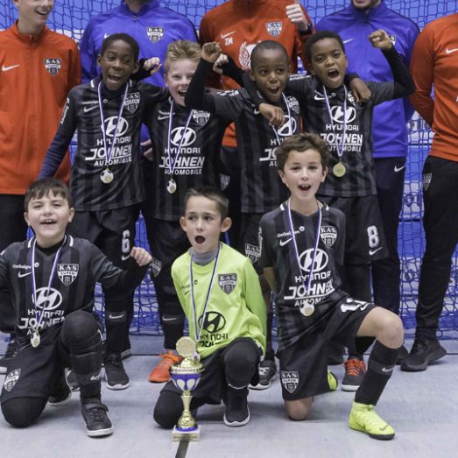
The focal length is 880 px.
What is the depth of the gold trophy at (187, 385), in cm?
308.6
